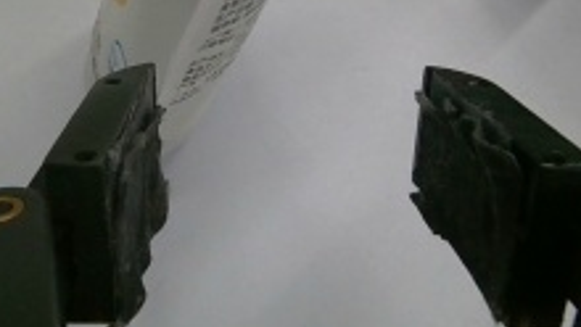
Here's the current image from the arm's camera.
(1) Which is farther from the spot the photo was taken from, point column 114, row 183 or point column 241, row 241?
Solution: Point column 241, row 241.
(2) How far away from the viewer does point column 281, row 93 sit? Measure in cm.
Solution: Roughly 20.5 cm.
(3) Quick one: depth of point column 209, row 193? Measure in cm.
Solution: Roughly 17.9 cm.
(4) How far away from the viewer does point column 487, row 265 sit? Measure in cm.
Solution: Roughly 8.7 cm.
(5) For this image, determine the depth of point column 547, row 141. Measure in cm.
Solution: Roughly 7.9 cm.
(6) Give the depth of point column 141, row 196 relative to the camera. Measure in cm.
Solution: Roughly 8.3 cm.
